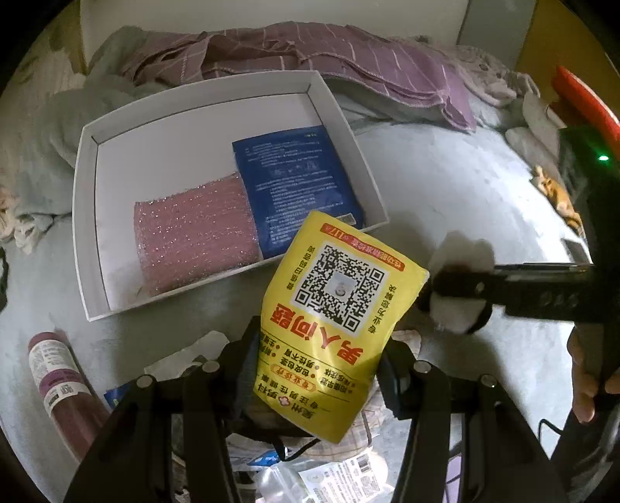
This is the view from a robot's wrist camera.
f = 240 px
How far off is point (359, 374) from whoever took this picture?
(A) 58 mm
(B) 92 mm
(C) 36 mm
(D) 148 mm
(B)
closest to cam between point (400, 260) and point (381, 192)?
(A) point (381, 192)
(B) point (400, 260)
(B)
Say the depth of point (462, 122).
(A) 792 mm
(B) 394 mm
(B)
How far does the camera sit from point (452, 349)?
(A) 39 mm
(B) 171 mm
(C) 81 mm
(B)
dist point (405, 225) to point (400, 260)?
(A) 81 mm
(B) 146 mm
(B)
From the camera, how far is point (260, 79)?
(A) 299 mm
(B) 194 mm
(B)
